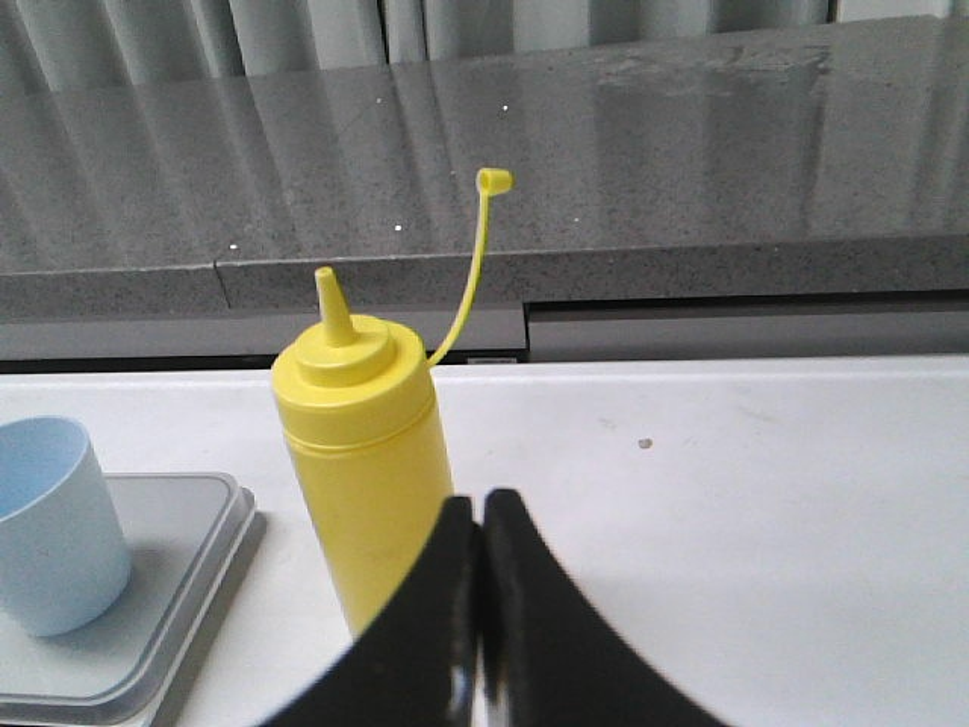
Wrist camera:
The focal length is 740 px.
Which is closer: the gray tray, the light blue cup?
The light blue cup is the nearer one.
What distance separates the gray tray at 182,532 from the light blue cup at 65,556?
They're about 7.7 cm apart.
